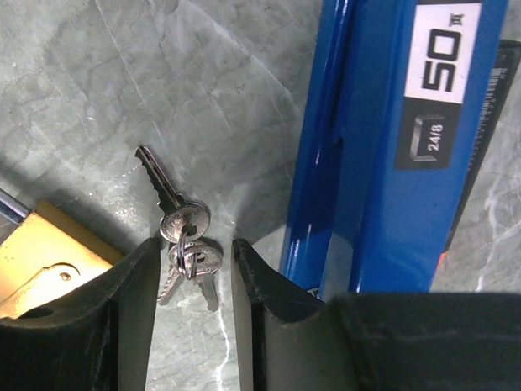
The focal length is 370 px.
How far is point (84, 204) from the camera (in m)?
0.140
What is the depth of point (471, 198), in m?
0.141
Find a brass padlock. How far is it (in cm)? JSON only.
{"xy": [51, 256], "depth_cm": 13.5}
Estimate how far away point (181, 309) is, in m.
0.176
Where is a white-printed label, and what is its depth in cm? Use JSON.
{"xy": [445, 21], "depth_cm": 7.4}
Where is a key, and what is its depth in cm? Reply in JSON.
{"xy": [187, 216], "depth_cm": 14.2}
